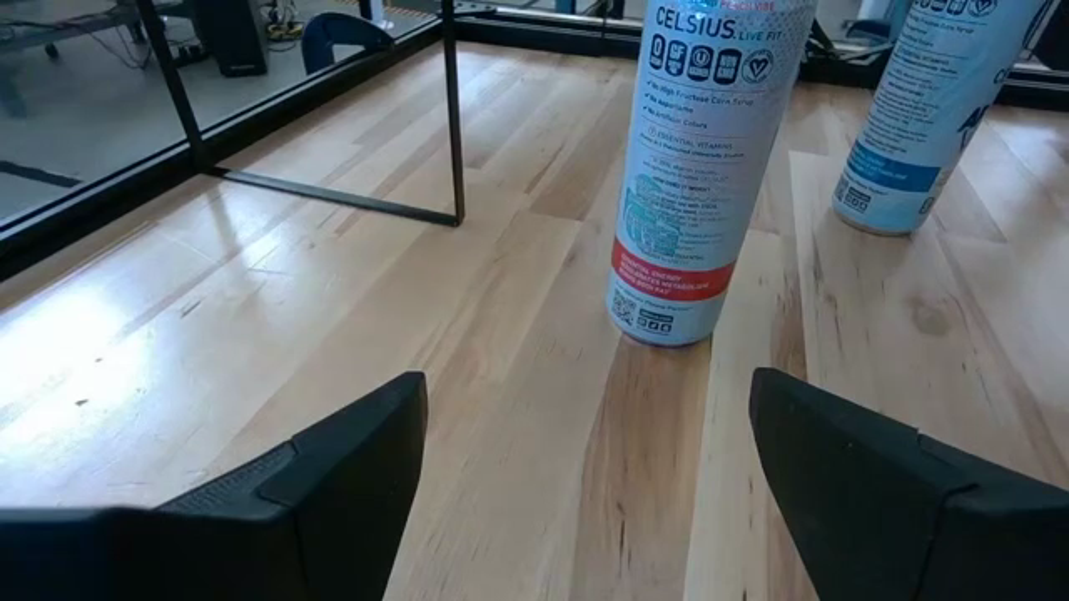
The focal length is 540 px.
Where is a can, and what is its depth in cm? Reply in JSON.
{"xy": [722, 44], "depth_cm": 17.2}
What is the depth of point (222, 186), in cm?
37.1
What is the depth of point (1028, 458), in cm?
22.0
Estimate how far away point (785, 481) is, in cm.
9.2
